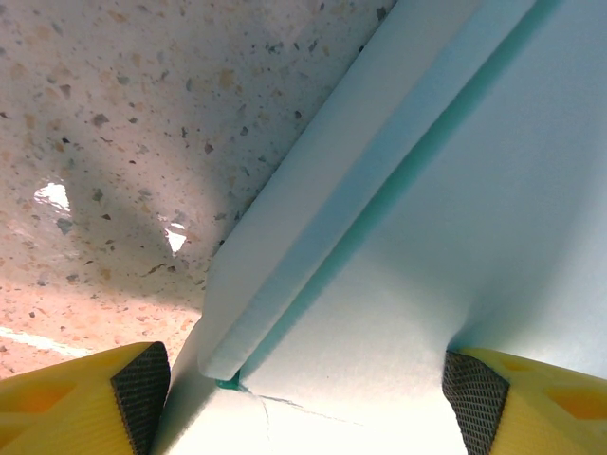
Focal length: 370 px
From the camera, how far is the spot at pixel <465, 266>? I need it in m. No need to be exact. 0.08 m
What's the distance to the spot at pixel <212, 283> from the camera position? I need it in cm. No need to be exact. 9 cm
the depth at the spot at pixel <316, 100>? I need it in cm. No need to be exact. 9 cm
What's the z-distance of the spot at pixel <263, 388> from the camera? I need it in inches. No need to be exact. 3 in
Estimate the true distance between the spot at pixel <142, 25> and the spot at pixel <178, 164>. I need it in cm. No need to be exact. 3 cm
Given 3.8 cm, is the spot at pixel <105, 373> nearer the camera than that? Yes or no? No
